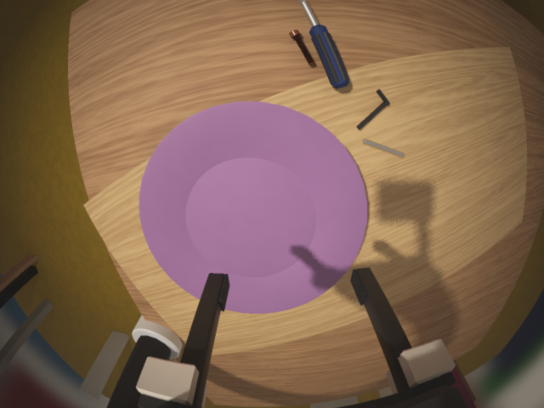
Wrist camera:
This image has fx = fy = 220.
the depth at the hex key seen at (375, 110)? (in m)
roughly 0.181 m

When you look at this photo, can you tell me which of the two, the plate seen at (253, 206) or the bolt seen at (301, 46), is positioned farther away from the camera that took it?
the plate

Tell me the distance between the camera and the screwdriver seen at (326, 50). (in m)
roughly 0.152 m

